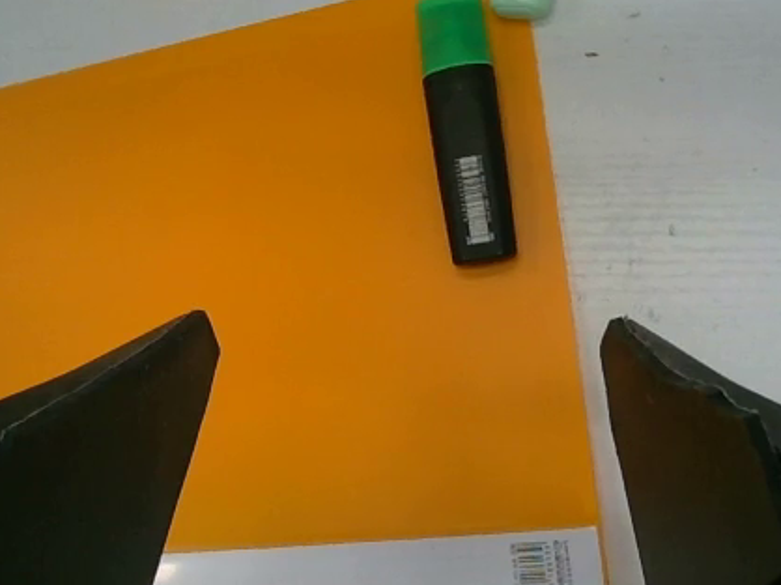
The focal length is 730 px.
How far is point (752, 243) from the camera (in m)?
0.254
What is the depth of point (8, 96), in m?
0.343
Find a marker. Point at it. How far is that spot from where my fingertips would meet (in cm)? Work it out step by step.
Where the fingertips would meet: at (406, 335), depth ≈ 14.9 cm
Marker: at (460, 152), depth ≈ 26.8 cm
Ahead = object depth - fingertip depth = 26.8 - 14.9 = 11.9 cm
Right of the fingertips ≈ 1.5 cm
Down from the fingertips ≈ -5.4 cm
Distance = sqrt(ahead^2 + right^2 + down^2) = sqrt(11.9^2 + 1.5^2 + (-5.4)^2) = 13.2 cm
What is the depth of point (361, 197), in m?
0.290
